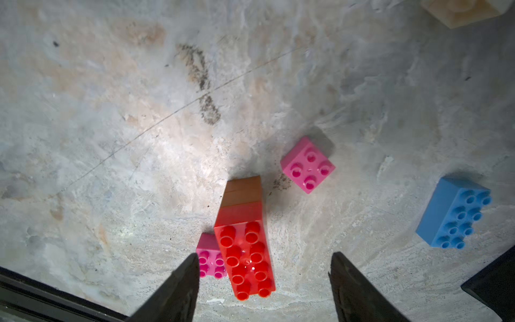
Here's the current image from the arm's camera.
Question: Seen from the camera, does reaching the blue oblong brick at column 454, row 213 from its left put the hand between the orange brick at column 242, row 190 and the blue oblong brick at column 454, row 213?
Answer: Yes

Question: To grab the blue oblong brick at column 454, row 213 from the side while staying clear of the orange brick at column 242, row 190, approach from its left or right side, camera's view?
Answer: Right

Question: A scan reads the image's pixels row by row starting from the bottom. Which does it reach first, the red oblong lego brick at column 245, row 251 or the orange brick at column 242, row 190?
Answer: The red oblong lego brick

